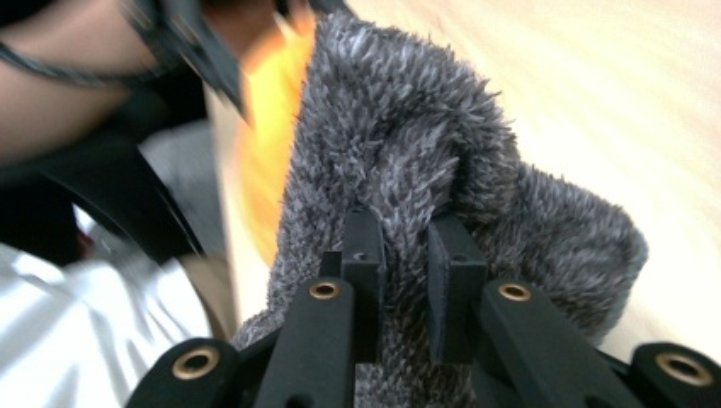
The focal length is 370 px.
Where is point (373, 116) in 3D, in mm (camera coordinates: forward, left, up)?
(79, -3, 19)

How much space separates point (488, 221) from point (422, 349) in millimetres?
35

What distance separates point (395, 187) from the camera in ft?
0.269

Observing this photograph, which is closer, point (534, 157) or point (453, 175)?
point (453, 175)

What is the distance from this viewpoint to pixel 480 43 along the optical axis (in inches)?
13.75

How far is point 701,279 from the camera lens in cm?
17.9

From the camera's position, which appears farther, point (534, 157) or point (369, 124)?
point (534, 157)

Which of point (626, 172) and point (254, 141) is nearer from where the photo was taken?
point (254, 141)

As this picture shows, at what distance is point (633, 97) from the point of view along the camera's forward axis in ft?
0.849

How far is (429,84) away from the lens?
0.075 meters

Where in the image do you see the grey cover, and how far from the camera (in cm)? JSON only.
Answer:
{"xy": [400, 153], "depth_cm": 8.0}

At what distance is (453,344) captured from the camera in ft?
0.245

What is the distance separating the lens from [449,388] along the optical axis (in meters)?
0.090

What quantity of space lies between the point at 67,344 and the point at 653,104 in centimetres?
46.9

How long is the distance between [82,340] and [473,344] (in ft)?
1.115

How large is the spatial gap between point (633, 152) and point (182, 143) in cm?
179.9

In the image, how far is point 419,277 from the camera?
0.278ft

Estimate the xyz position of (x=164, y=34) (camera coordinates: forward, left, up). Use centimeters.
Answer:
(16.5, 8.8, 7.6)
